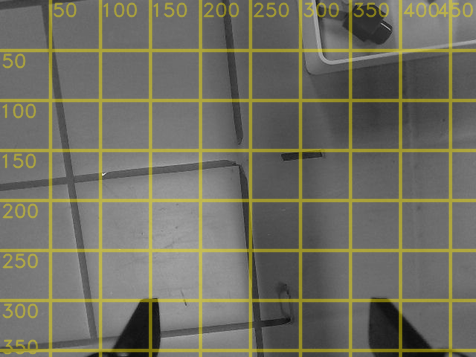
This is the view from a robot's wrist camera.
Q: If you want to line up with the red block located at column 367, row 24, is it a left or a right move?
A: right
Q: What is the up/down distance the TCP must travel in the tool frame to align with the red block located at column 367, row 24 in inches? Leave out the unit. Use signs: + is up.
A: 8.8
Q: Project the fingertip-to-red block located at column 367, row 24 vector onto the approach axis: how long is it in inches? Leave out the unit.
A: 12.1
